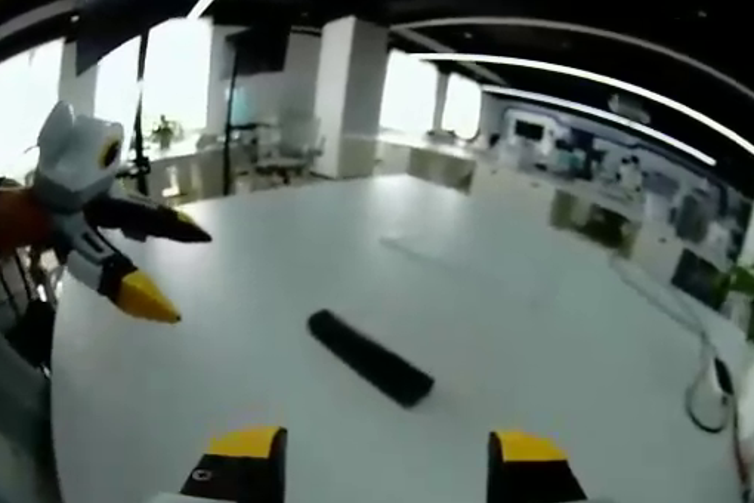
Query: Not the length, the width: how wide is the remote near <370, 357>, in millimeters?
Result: 38mm
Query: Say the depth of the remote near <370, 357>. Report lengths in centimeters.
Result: 29.9cm
